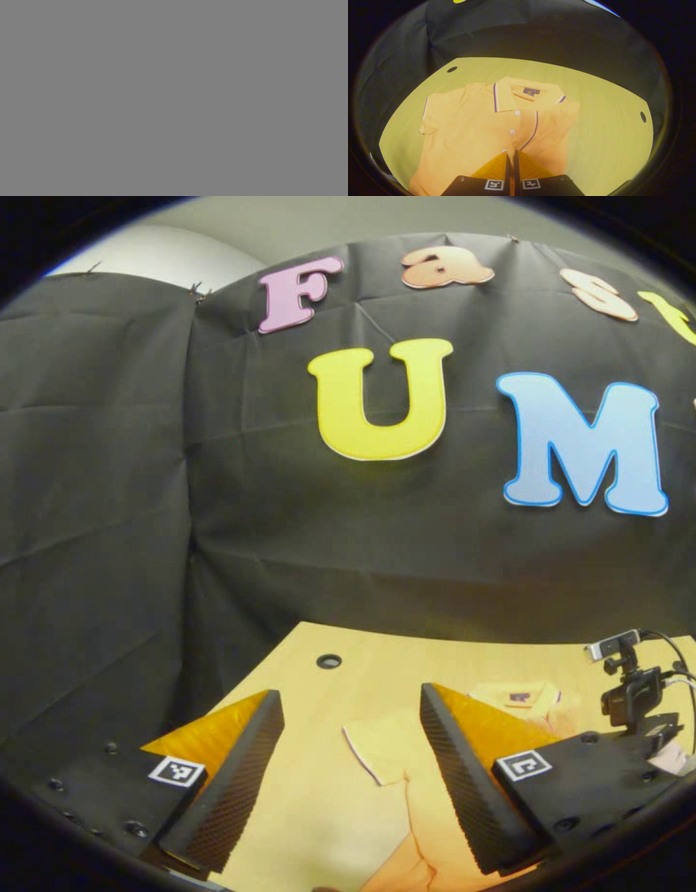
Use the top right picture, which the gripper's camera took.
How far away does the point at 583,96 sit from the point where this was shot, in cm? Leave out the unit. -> 25.3
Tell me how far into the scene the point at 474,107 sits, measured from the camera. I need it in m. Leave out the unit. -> 0.213
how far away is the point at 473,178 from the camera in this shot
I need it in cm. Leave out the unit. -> 5.4
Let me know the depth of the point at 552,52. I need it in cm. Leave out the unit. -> 35.0
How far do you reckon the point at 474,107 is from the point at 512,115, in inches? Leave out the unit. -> 3.5
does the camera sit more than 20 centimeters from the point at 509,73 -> yep
